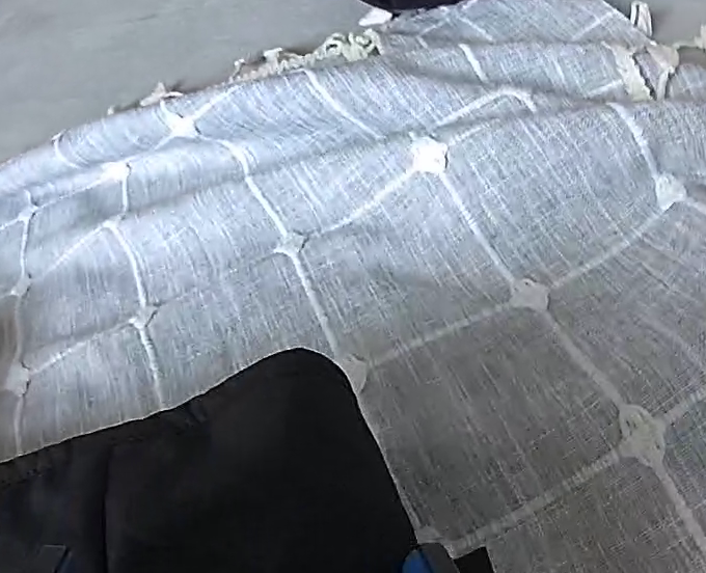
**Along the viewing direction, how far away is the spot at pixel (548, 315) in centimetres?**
It's roughly 20 centimeters from the lens.

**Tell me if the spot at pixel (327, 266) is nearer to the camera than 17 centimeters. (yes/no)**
no

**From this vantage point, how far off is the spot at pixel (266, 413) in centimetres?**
The spot at pixel (266, 413) sits about 15 centimeters away.

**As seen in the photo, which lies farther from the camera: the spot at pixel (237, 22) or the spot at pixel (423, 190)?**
My answer is the spot at pixel (237, 22).

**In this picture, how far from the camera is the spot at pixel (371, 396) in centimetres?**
Roughly 21 centimeters.

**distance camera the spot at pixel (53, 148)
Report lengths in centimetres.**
The spot at pixel (53, 148) sits about 35 centimeters away.

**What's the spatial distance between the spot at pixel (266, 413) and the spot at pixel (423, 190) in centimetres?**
13 centimeters

